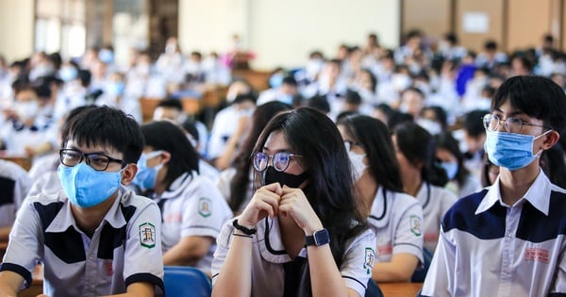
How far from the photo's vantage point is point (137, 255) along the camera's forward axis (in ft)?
7.55

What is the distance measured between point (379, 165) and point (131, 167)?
1.14 metres

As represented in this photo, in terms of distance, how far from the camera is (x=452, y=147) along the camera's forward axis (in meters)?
4.57

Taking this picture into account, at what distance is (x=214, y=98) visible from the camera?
12336 mm

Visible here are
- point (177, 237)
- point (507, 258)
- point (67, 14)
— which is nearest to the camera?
point (507, 258)

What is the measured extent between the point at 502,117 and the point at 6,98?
9.20 m

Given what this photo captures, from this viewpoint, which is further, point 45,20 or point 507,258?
point 45,20

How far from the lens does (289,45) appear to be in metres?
16.3

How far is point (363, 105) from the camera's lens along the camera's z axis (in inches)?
371

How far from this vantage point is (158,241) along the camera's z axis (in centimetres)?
236

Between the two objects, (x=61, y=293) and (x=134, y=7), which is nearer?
(x=61, y=293)

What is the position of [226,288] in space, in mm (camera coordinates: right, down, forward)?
(-160, 399, 2109)

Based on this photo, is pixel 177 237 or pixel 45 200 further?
pixel 177 237

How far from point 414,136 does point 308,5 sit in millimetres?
13063

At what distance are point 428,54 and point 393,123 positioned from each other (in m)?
10.2

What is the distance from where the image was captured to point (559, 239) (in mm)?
2137

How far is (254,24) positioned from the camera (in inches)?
638

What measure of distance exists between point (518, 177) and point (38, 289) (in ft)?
5.55

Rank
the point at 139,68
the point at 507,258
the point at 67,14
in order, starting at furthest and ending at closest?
the point at 67,14
the point at 139,68
the point at 507,258

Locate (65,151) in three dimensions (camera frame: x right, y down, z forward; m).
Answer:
(-0.70, 0.01, 2.38)

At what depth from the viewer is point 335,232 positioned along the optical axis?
2.21m

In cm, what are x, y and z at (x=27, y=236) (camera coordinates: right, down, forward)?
(-81, 28, 236)

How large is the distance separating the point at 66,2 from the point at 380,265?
1410 centimetres
